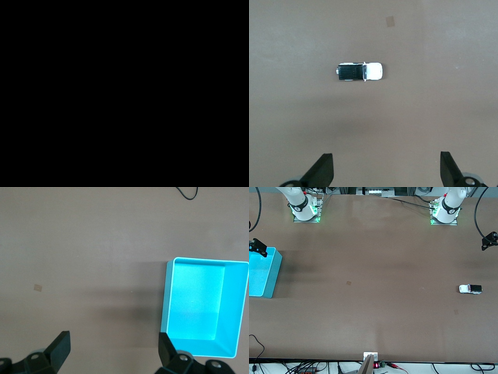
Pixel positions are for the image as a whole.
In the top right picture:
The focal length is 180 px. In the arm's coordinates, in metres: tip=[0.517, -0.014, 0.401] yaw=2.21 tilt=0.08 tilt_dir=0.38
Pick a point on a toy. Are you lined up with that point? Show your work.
Toy: pixel (361, 71)
Where the gripper would land: (398, 85)
Error right in the image ≈ -0.105 m
Error up in the image ≈ 0.050 m
Image right, in the arm's axes = (cos(yaw), sin(yaw)) = (cos(2.21), sin(2.21)) = (-0.597, 0.803)
Image up, in the arm's axes = (-sin(yaw), cos(yaw)) = (-0.803, -0.597)
Move = error right * image right + error up * image up = -0.105 * (-0.597, 0.803) + 0.050 * (-0.803, -0.597) = (0.023, -0.114) m
New position = tip + move = (0.517, -0.014) + (0.023, -0.114) = (0.540, -0.128) m
Length of the move = sqrt(0.023^2 + (-0.114)^2) = 0.116 m
Lined up (within 0.02 m)? 0.116 >= 0.02, so no
